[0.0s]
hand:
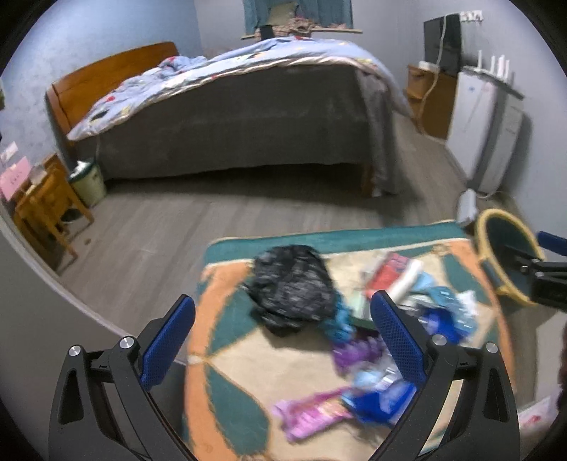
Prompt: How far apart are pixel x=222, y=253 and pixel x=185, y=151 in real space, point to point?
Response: around 684 millimetres

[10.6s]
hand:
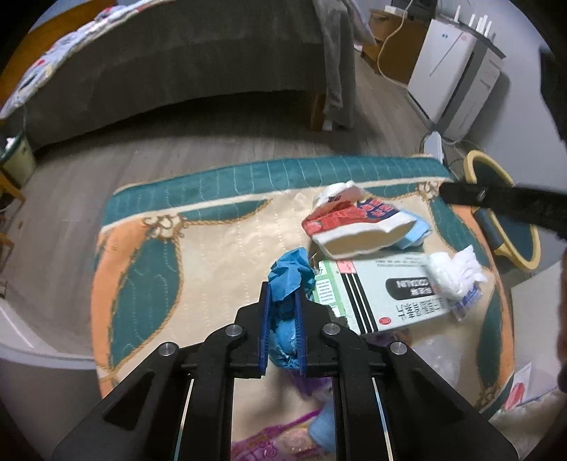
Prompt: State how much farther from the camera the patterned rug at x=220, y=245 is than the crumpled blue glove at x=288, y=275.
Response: around 86 millimetres

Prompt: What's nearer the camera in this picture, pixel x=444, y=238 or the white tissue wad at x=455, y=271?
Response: the white tissue wad at x=455, y=271

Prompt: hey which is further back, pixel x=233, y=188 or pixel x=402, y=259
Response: pixel x=233, y=188

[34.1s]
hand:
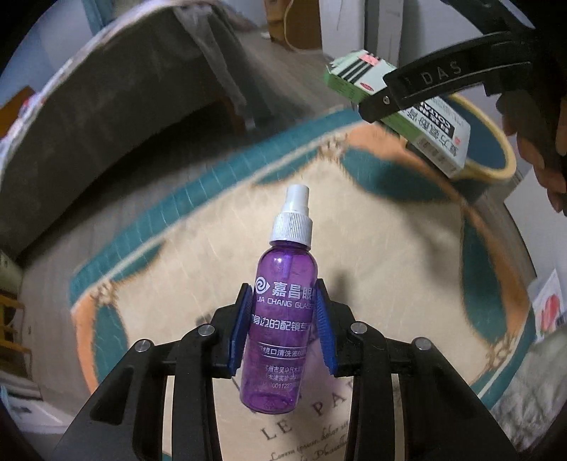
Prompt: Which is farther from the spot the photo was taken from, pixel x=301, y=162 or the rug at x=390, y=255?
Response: pixel x=301, y=162

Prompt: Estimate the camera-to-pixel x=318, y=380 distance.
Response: around 144 millimetres

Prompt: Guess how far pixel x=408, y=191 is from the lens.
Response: around 201 millimetres

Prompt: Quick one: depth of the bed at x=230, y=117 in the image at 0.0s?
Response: around 694 millimetres

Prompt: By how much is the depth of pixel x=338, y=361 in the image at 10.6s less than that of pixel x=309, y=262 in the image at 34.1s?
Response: 45 millimetres

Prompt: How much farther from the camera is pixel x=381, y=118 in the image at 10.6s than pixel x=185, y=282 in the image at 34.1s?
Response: 563 millimetres

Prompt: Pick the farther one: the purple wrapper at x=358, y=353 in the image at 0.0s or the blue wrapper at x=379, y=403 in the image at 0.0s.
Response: the purple wrapper

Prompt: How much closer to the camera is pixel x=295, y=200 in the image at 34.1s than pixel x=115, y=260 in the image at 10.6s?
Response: 61 millimetres

